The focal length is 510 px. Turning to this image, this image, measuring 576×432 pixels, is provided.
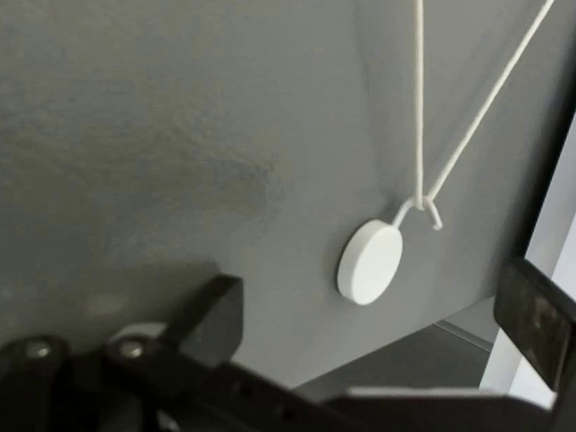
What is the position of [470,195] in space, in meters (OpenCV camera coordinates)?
(0.091, -0.010, 0.259)

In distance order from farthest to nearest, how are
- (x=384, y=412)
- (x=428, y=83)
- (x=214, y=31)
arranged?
(x=428, y=83)
(x=214, y=31)
(x=384, y=412)

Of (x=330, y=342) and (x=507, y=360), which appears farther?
(x=507, y=360)

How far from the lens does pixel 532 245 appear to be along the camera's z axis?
0.334 metres

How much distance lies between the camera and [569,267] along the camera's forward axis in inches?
12.43

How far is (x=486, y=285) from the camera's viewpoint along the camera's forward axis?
33.0 cm

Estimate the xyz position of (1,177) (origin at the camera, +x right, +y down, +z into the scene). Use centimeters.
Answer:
(-5.3, -0.7, 9.2)

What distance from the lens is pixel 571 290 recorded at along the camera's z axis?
0.315 meters

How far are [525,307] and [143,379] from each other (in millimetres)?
105

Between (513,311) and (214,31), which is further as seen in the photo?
(513,311)

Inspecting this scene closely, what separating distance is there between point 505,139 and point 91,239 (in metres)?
0.222

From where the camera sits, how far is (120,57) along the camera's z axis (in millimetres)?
101

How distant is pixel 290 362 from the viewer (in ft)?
0.620

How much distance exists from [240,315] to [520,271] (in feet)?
0.267

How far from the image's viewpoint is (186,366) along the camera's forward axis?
0.329 feet

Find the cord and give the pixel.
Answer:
[480, 111]

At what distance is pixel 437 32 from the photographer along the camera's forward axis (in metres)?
0.183

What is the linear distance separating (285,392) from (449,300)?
0.223m
